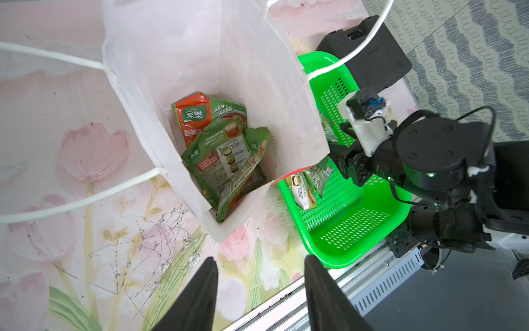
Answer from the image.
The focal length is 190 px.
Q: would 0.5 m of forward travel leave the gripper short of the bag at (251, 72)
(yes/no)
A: No
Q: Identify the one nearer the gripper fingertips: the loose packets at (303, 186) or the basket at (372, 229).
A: The loose packets
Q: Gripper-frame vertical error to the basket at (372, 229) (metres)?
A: Down by 0.187 m
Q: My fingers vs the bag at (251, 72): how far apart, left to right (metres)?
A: Left by 0.012 m
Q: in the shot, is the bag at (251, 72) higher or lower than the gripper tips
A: Higher
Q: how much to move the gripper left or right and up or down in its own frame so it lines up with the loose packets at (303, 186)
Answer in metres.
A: Right by 0.074 m, down by 0.092 m
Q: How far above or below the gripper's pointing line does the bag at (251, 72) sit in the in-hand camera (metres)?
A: Up by 0.075 m
